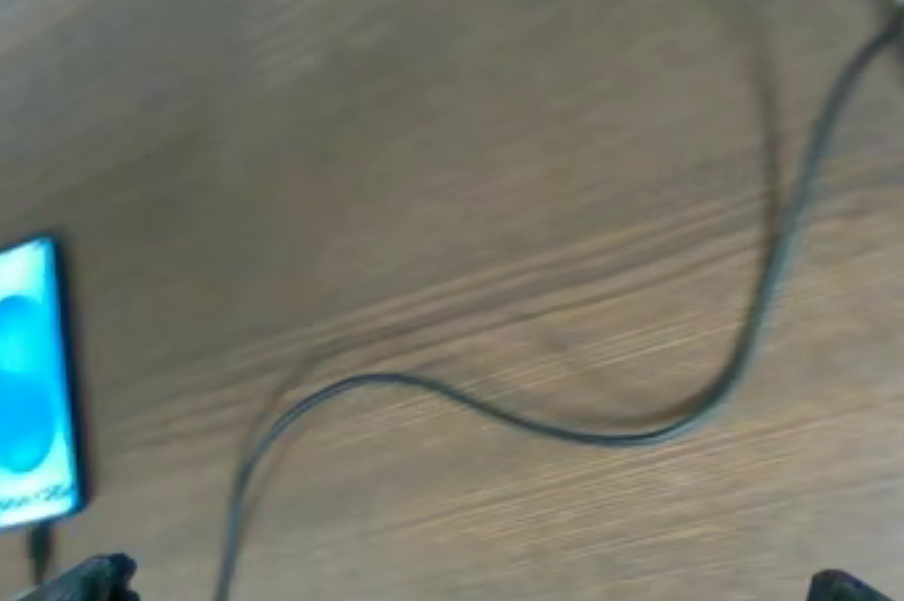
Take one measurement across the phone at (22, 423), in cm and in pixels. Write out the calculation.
Physical size ≈ 15.5 cm
Edge pixels: (6, 252), (32, 519)
Size in the image = √((32 − 6)² + (519 − 252)²) = 268 px
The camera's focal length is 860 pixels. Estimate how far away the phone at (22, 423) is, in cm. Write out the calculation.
Depth = focal length × physical size ÷ size in the image = 860 × 15.5 ÷ 268 = 49.7 cm
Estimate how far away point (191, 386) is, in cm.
45.2
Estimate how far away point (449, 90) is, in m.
0.42
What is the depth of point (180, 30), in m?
0.48
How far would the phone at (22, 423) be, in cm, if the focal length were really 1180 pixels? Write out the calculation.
Depth = focal length × physical size ÷ size in the image = 1180 × 15.5 ÷ 268 = 68.2 cm
